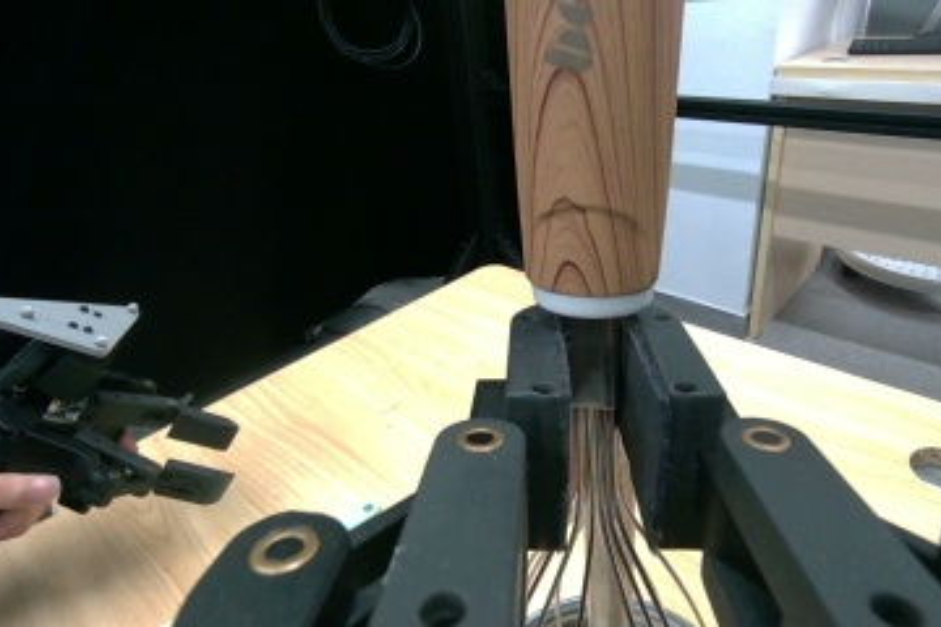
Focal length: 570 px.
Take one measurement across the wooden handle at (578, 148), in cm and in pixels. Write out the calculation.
Physical size: about 2.4 cm
Edges: (516, 148), (670, 148)
Size in pixels = 670 - 516 = 154 px
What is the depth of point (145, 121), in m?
1.143
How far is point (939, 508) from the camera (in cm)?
37.9
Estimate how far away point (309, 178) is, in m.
1.464
